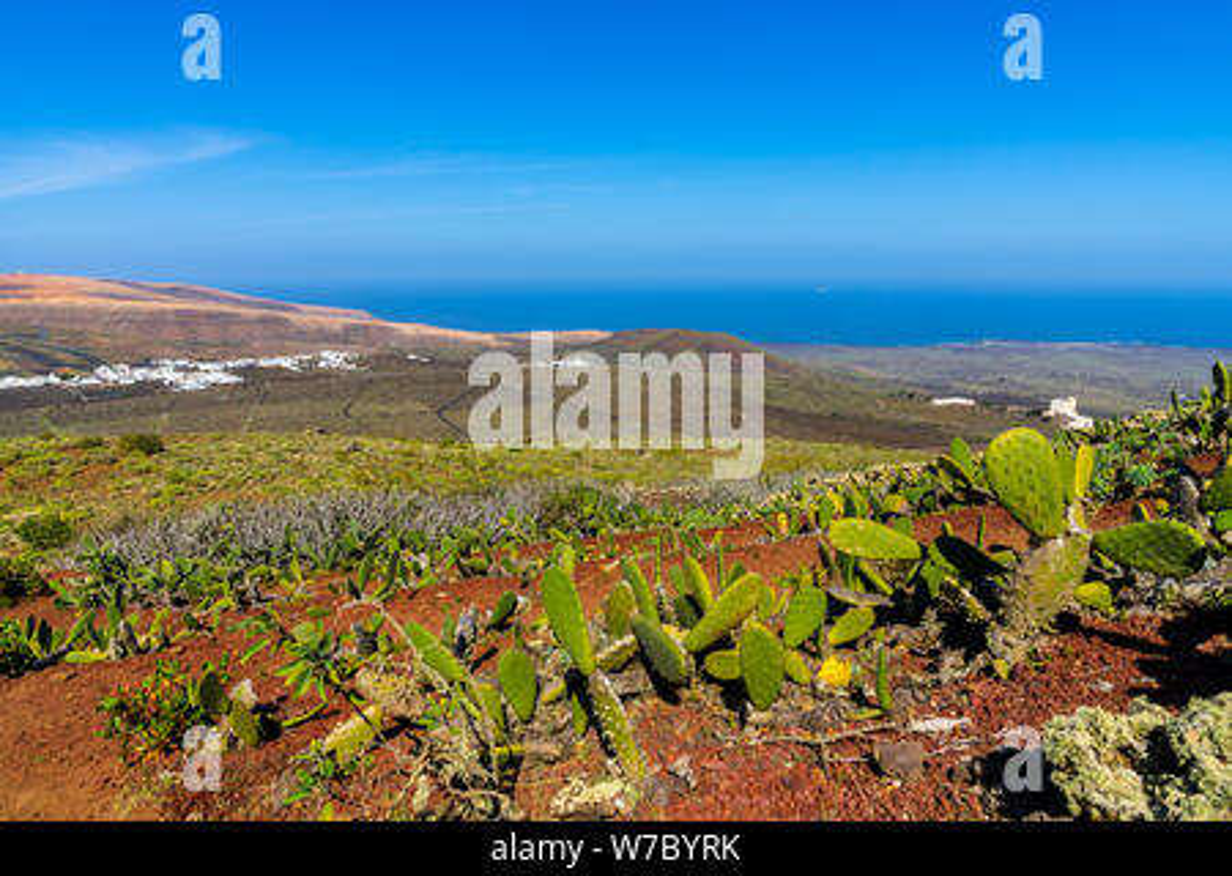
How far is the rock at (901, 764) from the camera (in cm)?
233.8
